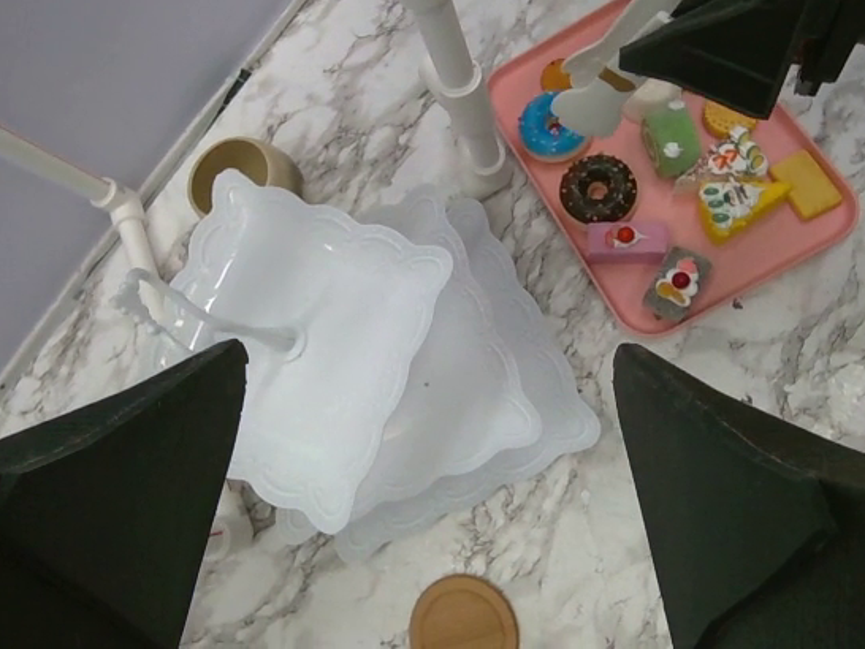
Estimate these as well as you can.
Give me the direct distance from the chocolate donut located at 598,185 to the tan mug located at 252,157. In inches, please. 12.8 inches
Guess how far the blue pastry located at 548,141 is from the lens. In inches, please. 22.4 inches
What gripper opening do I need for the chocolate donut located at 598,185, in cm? 6.5 centimetres
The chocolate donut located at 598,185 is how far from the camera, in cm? 56.1 centimetres
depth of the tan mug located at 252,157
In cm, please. 58.9 centimetres
